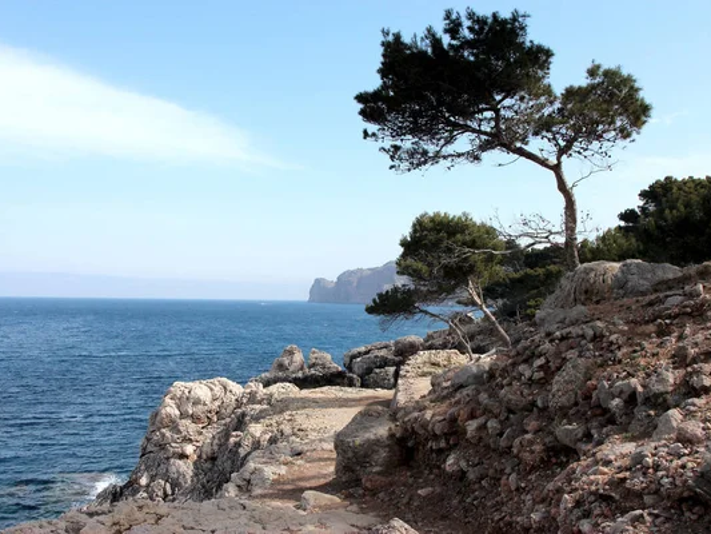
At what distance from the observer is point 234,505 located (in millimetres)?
8881

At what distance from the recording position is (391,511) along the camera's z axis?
30.6 ft

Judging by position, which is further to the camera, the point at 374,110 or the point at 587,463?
the point at 374,110

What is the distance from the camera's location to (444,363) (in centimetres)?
2018

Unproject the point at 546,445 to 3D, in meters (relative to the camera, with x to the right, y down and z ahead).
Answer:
(2.47, 2.31, 7.83)

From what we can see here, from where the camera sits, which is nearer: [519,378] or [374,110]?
[519,378]

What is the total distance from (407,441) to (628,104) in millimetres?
11185

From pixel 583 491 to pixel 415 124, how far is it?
12.5 m

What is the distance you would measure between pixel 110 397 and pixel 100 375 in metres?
11.5

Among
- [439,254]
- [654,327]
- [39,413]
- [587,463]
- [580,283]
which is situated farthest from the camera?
[39,413]

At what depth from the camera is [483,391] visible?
32.9 ft

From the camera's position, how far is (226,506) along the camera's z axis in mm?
8718

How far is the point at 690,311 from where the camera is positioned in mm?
8863

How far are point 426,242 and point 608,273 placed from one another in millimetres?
11744

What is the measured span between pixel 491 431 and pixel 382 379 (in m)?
20.4

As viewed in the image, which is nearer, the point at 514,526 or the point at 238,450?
the point at 514,526

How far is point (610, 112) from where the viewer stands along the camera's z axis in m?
16.1

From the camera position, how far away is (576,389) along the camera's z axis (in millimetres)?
8260

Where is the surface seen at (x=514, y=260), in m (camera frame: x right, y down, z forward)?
(8.70, -0.33, 33.15)

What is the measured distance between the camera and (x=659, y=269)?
37.9 feet

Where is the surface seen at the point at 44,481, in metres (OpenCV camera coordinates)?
(-13.60, 9.37, 26.73)

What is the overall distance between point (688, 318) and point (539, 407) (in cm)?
259

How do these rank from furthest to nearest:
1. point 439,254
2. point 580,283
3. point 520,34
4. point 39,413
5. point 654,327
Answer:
point 39,413
point 439,254
point 520,34
point 580,283
point 654,327
